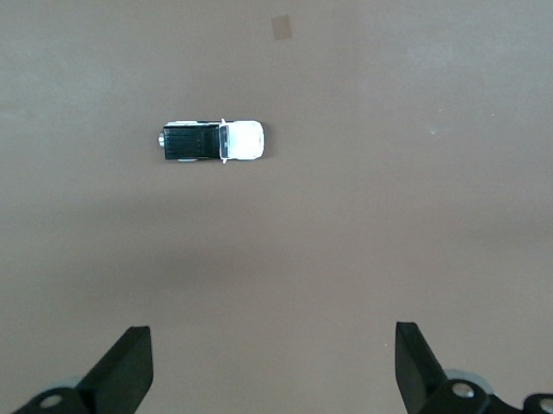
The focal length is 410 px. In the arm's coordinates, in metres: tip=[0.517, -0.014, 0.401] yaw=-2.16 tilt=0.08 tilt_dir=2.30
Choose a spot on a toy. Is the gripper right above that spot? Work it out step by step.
Toy: pixel (215, 140)
Spot straight below the gripper: (300, 173)
Offset right in the image ≈ -0.106 m
Offset up in the image ≈ 0.049 m
Image right, in the arm's axes = (cos(yaw), sin(yaw)) = (cos(-2.16), sin(-2.16)) = (-0.556, -0.831)
Image up, in the arm's axes = (-sin(yaw), cos(yaw)) = (0.831, -0.556)
Move = offset right · image right + offset up · image up = -0.106 · (-0.556, -0.831) + 0.049 · (0.831, -0.556) = (0.100, 0.061) m
New position = tip + move = (0.517, -0.014) + (0.100, 0.061) = (0.617, 0.047) m
Length of the move = √(0.100² + 0.061²) = 0.117 m
Lined up (within 0.02 m)? 0.117 ≥ 0.02, so no
